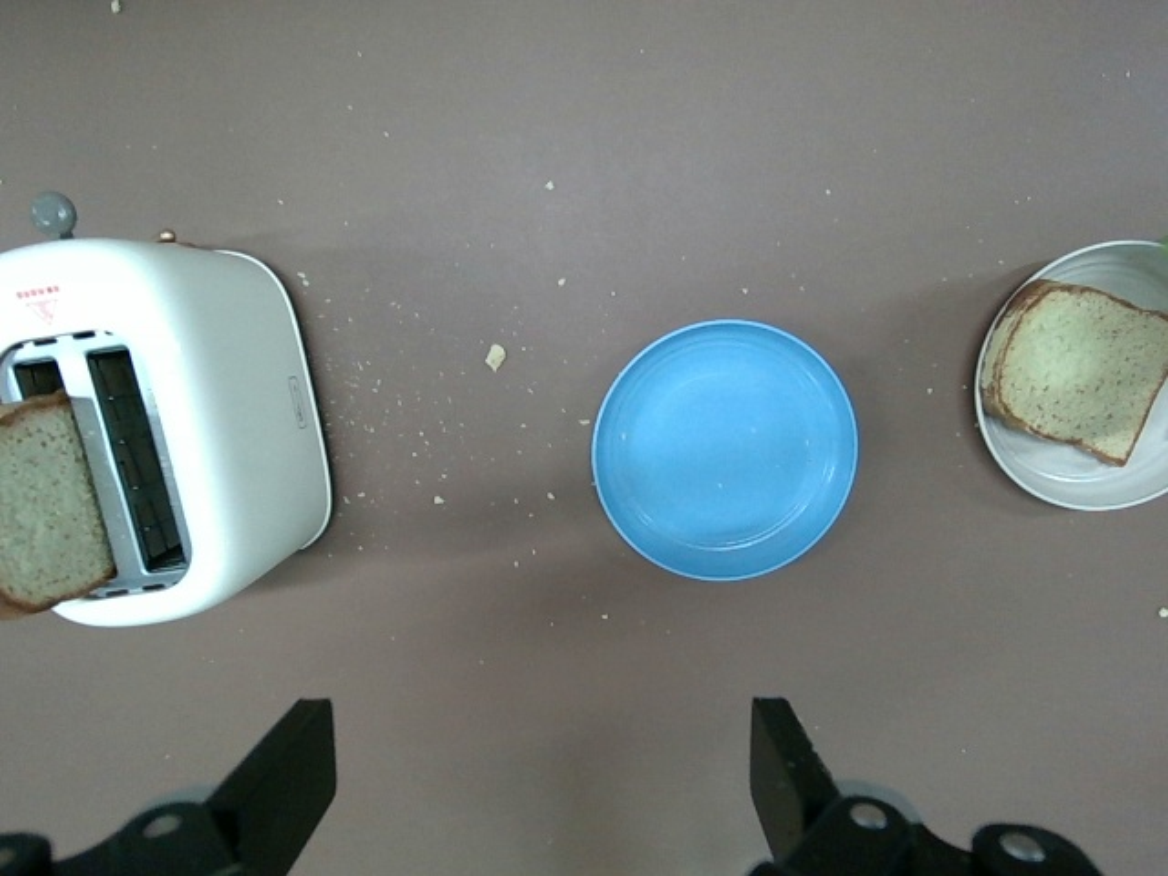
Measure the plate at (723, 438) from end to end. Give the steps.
True size ≈ 19.7 cm
Endpoints: (594, 449), (856, 449)
Apparent size = 856 − 594 = 262 px
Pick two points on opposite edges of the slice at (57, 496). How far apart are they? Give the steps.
True size ≈ 11.4 cm
Endpoints: (57, 393), (57, 603)
Apparent size = 603 − 393 = 210 px
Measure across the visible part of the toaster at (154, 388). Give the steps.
True size ≈ 21.0 cm
Endpoints: (122, 241), (204, 608)
Apparent size = √((204 − 122)² + (608 − 241)²) = 376 px
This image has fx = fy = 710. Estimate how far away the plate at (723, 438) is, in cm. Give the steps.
Distance from the camera = focal length × true size ÷ apparent size = 710 × 19.7 ÷ 262 = 53.4 cm
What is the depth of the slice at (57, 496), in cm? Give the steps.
Distance from the camera = focal length × true size ÷ apparent size = 710 × 11.4 ÷ 210 = 38.5 cm
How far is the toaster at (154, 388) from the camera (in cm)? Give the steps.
Distance from the camera = focal length × true size ÷ apparent size = 710 × 21.0 ÷ 376 = 39.7 cm
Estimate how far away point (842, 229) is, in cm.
52.1
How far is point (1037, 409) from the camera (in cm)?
51.1
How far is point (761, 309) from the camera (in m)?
0.532
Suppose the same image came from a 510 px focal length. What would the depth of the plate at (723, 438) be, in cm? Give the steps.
Distance from the camera = focal length × true size ÷ apparent size = 510 × 19.7 ÷ 262 = 38.3 cm
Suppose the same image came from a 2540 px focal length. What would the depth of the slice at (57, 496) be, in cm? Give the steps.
Distance from the camera = focal length × true size ÷ apparent size = 2540 × 11.4 ÷ 210 = 137.9 cm
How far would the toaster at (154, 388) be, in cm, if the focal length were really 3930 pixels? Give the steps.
Distance from the camera = focal length × true size ÷ apparent size = 3930 × 21.0 ÷ 376 = 219.5 cm
